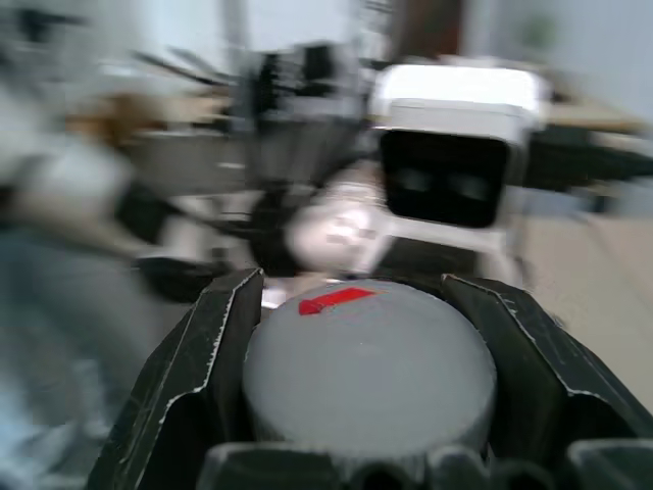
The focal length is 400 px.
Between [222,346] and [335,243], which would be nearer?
[222,346]

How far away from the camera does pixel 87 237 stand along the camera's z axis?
0.254 metres

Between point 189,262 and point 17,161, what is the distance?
0.361ft

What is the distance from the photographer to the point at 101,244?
0.259m

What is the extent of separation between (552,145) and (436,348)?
0.254 ft

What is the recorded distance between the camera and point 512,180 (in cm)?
12.1

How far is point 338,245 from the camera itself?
24.6 cm

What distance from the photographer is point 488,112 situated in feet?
0.368

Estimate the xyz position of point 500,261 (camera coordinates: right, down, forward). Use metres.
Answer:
(0.061, 0.006, 0.139)

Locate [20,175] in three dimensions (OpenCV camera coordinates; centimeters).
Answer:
(-17.1, -4.0, 22.6)

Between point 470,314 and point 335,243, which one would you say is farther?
point 335,243

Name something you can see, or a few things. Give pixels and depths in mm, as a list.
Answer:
- lid (369, 368): 71 mm

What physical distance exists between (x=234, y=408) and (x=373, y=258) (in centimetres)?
9.2

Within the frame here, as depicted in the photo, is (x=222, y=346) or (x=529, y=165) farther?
(x=529, y=165)

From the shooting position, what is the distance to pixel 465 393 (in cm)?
6.8

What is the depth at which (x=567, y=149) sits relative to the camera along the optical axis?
4.55 inches

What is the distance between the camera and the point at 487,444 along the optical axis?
71 millimetres

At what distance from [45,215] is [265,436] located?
23.8 centimetres
